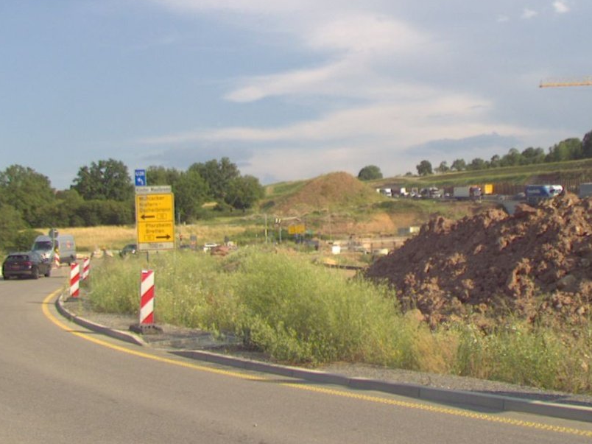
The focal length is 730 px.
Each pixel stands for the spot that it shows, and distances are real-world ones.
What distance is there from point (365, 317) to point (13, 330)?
940cm

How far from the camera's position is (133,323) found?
16.5 meters

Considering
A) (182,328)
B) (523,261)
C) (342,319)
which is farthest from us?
(523,261)

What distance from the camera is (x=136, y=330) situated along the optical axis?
46.3ft

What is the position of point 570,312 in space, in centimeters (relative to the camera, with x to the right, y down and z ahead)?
(455, 146, 1209)

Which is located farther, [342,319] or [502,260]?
[502,260]

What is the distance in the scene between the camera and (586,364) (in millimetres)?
8532

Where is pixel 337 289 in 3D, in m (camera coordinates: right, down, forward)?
(0.58, 0.91, 10.15)

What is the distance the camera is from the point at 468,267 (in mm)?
19764

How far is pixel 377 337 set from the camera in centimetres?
1056

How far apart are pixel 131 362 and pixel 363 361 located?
11.3ft

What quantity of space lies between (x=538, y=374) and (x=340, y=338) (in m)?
2.58

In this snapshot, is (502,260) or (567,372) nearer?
(567,372)

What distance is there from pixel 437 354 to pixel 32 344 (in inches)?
309

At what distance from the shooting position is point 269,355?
10412mm

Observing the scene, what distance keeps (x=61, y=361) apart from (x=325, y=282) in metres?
4.04

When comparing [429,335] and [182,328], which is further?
[182,328]

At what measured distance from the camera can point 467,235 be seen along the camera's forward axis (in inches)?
836

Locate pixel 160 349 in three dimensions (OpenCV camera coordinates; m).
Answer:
(-2.35, 2.15, 12.68)

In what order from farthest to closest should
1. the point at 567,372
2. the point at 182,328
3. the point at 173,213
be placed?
the point at 173,213 > the point at 182,328 > the point at 567,372

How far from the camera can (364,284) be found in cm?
1060

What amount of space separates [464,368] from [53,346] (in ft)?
23.9

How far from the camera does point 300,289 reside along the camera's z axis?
11.6m
